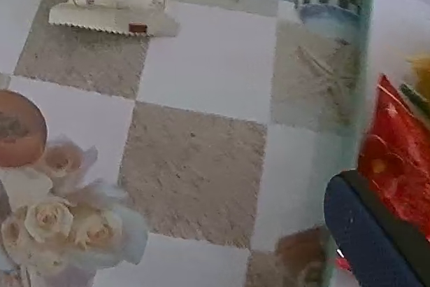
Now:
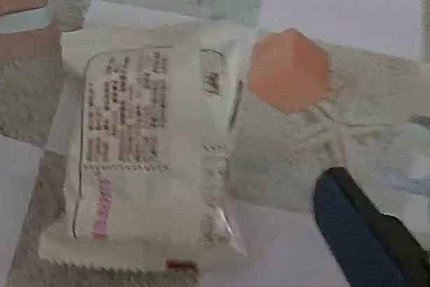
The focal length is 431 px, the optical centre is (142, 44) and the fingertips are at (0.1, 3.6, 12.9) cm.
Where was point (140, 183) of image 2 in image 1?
out of view
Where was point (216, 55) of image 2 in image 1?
out of view
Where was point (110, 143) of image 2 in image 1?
out of view
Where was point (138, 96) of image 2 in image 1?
out of view
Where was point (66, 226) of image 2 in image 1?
[69, 0]
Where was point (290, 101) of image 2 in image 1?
out of view
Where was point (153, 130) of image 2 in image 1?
out of view
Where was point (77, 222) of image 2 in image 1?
out of view
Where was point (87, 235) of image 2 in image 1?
[83, 1]
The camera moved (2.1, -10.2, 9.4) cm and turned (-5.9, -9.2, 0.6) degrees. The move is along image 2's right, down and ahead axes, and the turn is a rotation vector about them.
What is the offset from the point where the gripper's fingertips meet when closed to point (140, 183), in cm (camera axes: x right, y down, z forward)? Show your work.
Same point in image 1: out of view, so can't triangulate
Depth by eye ≈ 12.6 cm
Right of the camera = (x - centre x) × depth / focal length = (140 - 142) × 12.6 / 431 = -0.1 cm
Down from the camera = (y - centre y) × depth / focal length = (183 - 44) × 12.6 / 431 = 4.1 cm
From the fingertips = (right, down, depth) - fingertips = (-0.1, 4.1, 12.6) - (0.1, 3.6, 12.9) = (-0.2, 0.5, -0.3) cm
Between the fingers? yes
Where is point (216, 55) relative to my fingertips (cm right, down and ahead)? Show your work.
Same point in image 1: out of view, so can't triangulate
Depth by eye ≈ 14.9 cm
Right of the camera = (x - centre x) × depth / focal length = (216 - 142) × 14.9 / 431 = 2.6 cm
Down from the camera = (y - centre y) × depth / focal length = (55 - 44) × 14.9 / 431 = 0.4 cm
From the fingertips = (right, down, depth) - fingertips = (2.6, 0.4, 14.9) - (0.1, 3.6, 12.9) = (2.5, -3.2, 2.0) cm
Between the fingers? no
